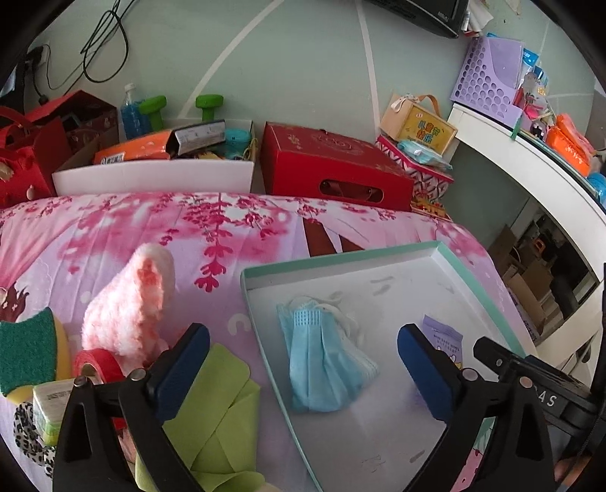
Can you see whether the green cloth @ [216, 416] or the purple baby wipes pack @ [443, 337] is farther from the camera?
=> The purple baby wipes pack.
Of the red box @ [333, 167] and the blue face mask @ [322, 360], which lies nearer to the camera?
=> The blue face mask.
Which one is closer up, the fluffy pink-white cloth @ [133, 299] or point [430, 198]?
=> The fluffy pink-white cloth @ [133, 299].
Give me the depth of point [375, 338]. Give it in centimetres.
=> 20.5 cm.
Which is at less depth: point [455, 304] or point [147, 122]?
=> Point [455, 304].
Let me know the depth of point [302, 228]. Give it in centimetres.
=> 29.9 cm.
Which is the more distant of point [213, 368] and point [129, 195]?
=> Point [129, 195].
